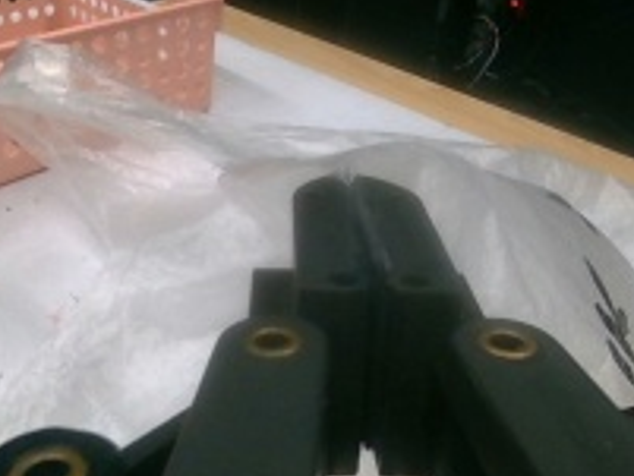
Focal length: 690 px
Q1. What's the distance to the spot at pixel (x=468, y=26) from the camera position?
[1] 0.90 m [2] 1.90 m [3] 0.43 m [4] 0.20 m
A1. [2] 1.90 m

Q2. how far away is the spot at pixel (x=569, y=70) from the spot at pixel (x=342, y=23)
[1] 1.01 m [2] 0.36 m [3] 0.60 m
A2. [3] 0.60 m

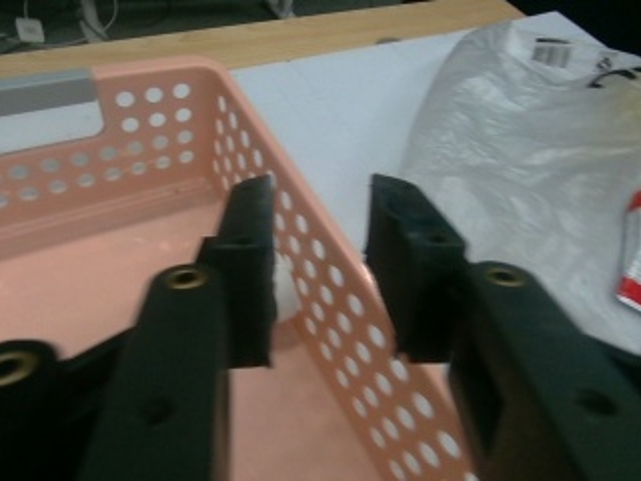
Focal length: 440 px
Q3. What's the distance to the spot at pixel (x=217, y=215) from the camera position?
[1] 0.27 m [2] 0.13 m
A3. [1] 0.27 m

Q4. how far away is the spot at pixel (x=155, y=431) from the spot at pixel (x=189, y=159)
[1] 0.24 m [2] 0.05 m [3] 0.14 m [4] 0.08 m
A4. [1] 0.24 m

